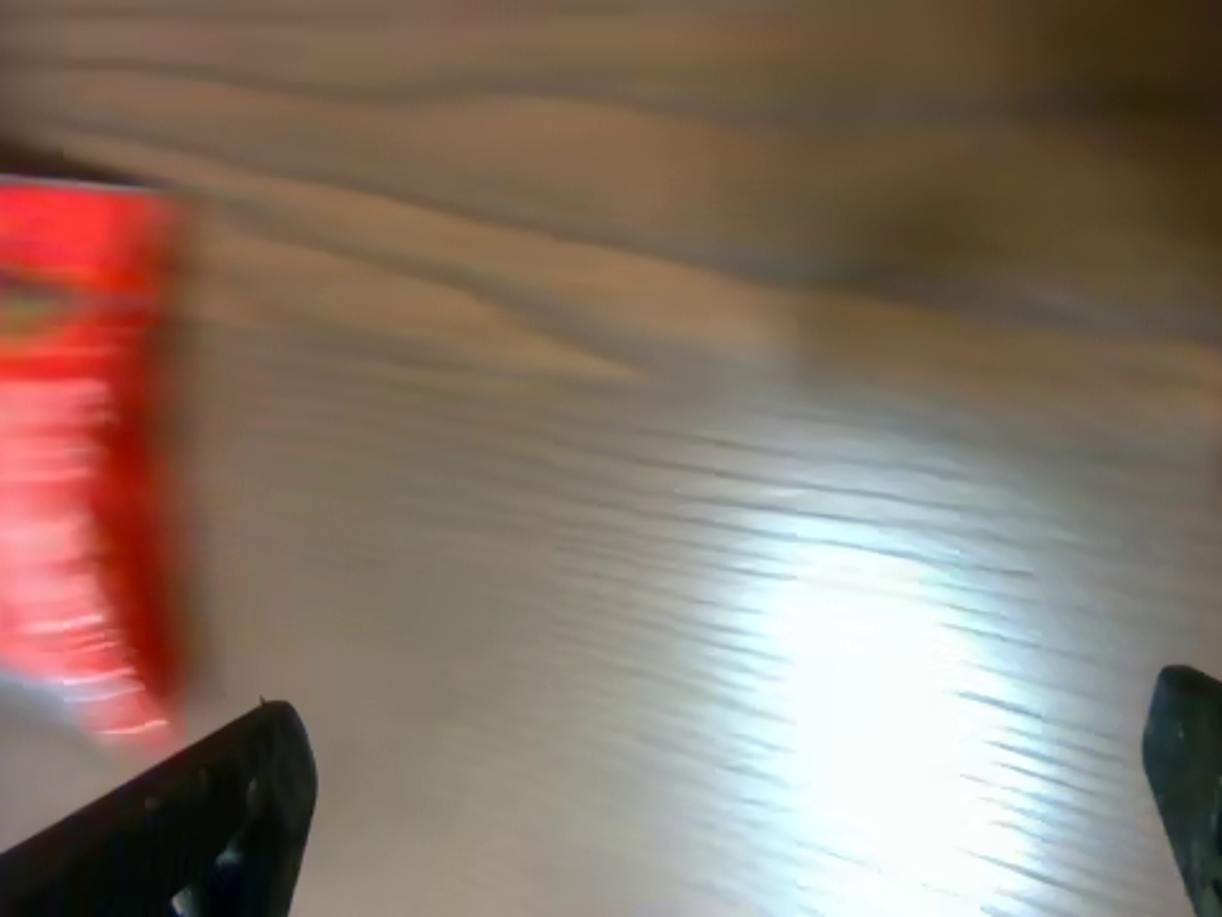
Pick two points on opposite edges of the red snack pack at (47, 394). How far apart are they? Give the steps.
True size ≈ 14.5 cm
Opposite edges: (45, 184), (51, 688)
Size in the image = √((51 - 45)² + (688 - 184)²) = 504 px
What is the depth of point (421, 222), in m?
0.176
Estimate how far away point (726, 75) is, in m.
0.138
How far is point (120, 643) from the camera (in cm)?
23.4
